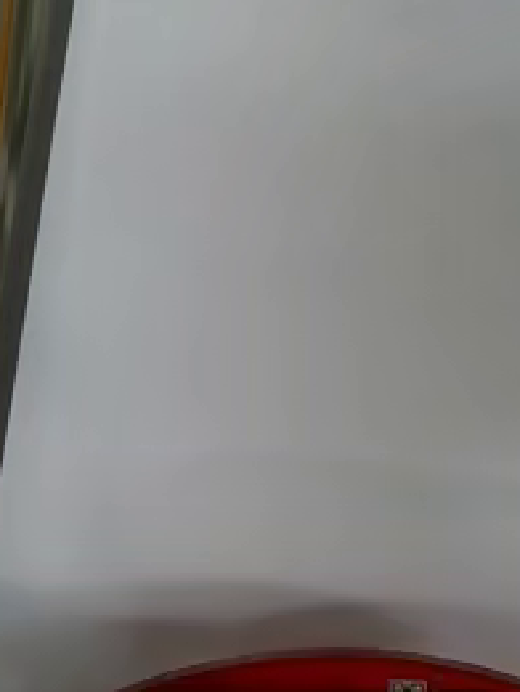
Prompt: What's the depth to the spot at (502, 666), in m?
Response: 0.131 meters

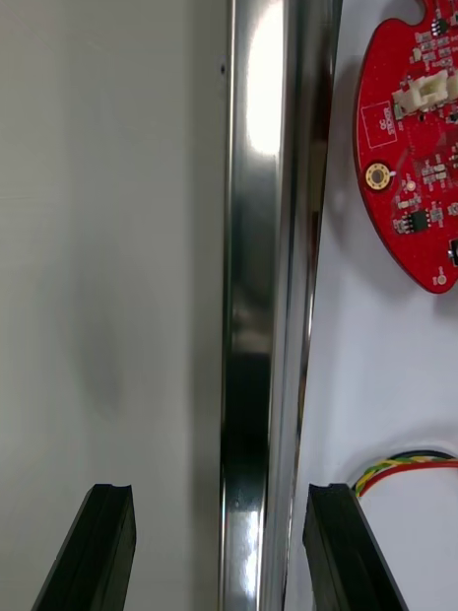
Prompt: What's the depth to the metal tray at pixel (259, 287), in m?
Response: 0.082 meters

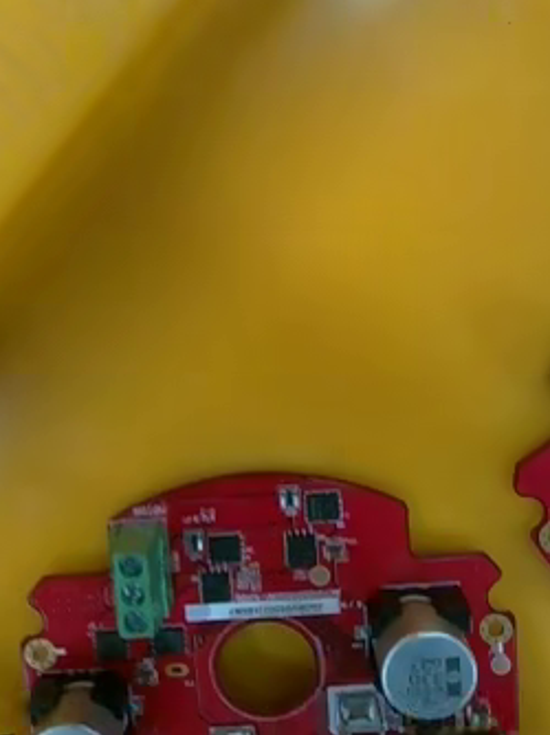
Prompt: What's the depth to the circuit board at pixel (265, 573), in m?
Response: 0.160 meters

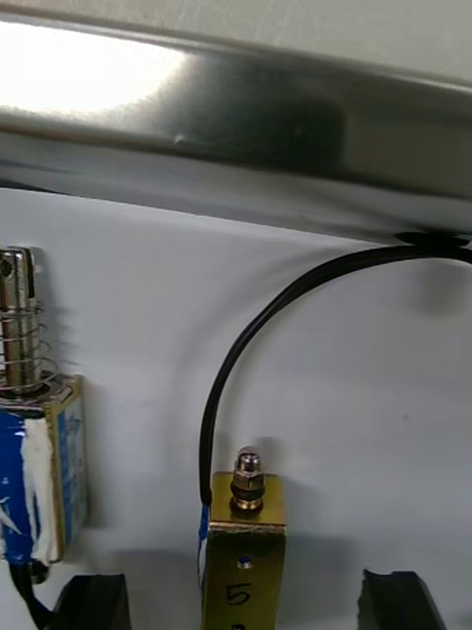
Prompt: What's the depth to the spot at (414, 201), in m?
Response: 0.061 meters

